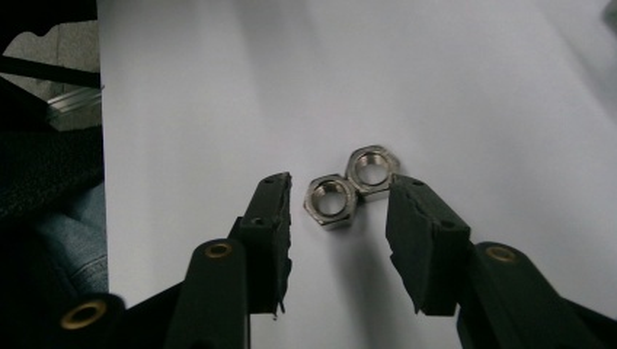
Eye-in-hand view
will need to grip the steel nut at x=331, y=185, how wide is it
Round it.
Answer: ~2 centimeters.
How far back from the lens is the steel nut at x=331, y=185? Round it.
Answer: ~14 centimeters.
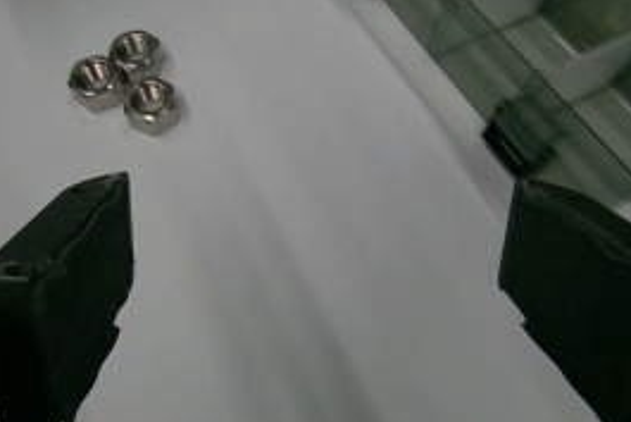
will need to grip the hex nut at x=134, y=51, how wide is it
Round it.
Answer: ~2 centimeters.
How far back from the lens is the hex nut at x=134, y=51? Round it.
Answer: ~23 centimeters.
